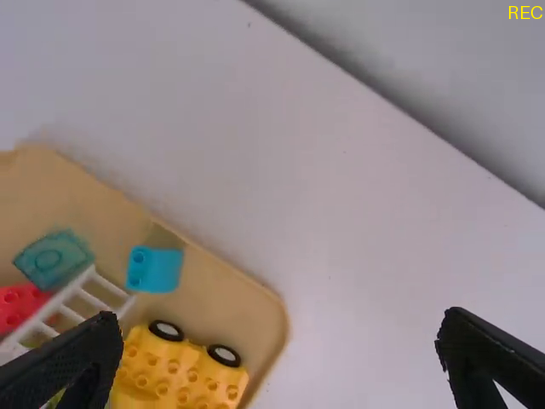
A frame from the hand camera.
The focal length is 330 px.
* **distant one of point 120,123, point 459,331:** point 120,123
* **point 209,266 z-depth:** 28 cm
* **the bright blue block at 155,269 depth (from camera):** 25 cm
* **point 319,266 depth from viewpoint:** 29 cm
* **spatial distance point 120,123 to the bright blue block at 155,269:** 13 cm
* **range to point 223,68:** 29 cm
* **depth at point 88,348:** 8 cm
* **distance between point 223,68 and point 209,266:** 17 cm
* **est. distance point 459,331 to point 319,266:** 20 cm
